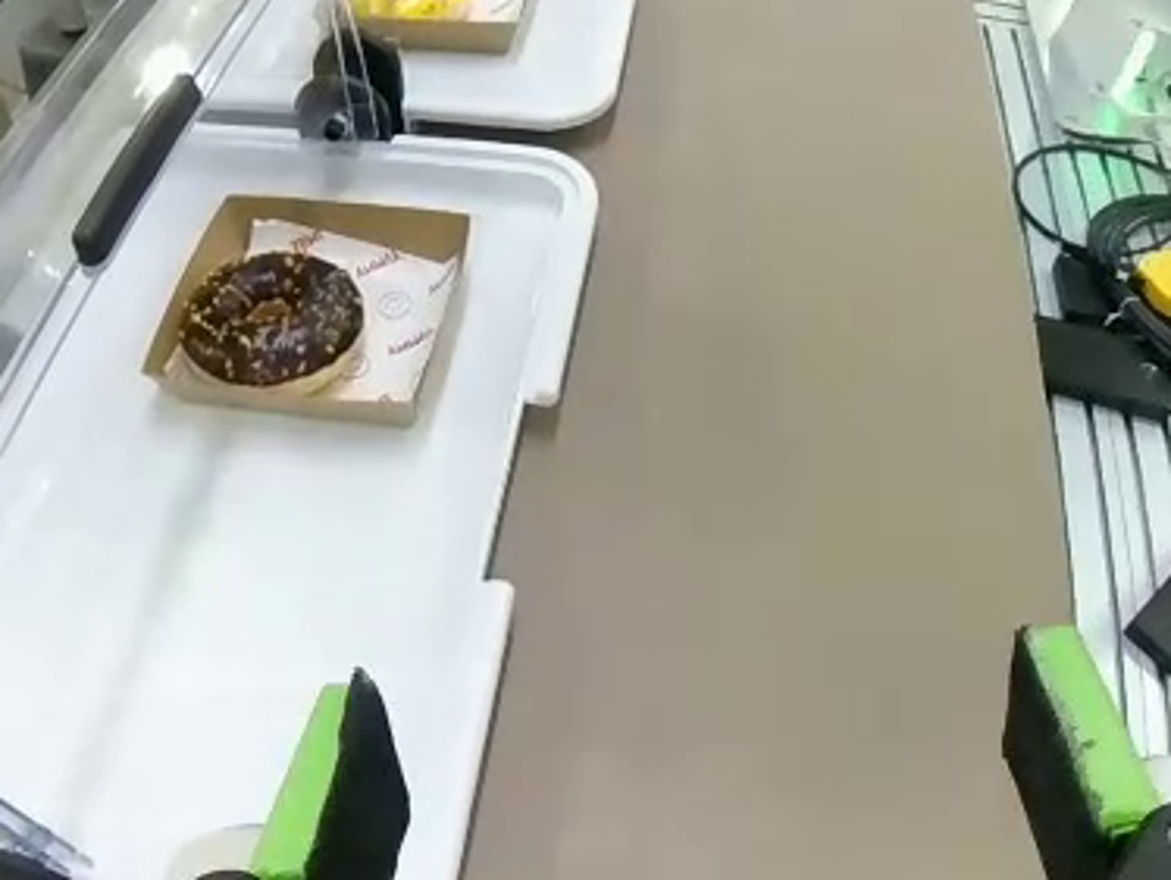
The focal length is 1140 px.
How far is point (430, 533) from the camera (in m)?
0.503
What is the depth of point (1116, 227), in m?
0.850
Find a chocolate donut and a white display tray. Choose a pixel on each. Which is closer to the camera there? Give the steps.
Chocolate donut: at (277, 320), depth ~ 54.9 cm
White display tray: at (151, 571), depth ~ 48.8 cm
Depths: 48.8 < 54.9
Closer to the camera: white display tray
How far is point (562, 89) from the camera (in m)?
0.707
